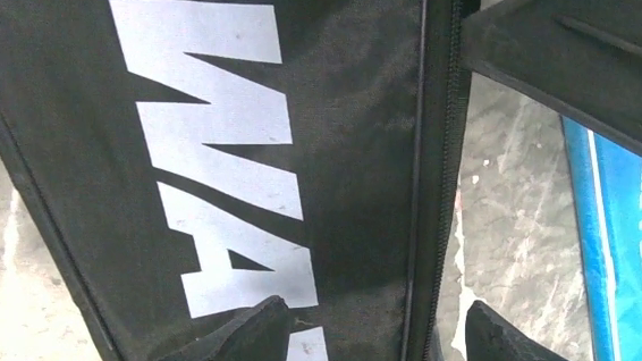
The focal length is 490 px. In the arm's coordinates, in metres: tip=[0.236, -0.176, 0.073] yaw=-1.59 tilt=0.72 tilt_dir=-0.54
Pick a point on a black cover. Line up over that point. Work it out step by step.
Black cover: at (225, 107)
Where the gripper would land: (329, 261)
Gap right in the image: about -0.034 m
Gap up in the image: about 0.058 m
Image right, in the arm's axes = (cos(yaw), sin(yaw)) = (cos(-1.59), sin(-1.59)) = (-0.019, -1.000)
Image up, in the arm's axes = (-sin(yaw), cos(yaw)) = (1.000, -0.019)
Move = gap right * image right + gap up * image up = -0.034 * (-0.019, -1.000) + 0.058 * (1.000, -0.019) = (0.059, 0.033) m
Goal = tip + move = (0.236, -0.176) + (0.059, 0.033) = (0.295, -0.143) m
Distance to move = sqrt(0.059^2 + 0.033^2) = 0.068 m
Lined up already (within 0.02 m)? 0.068 >= 0.02, so no
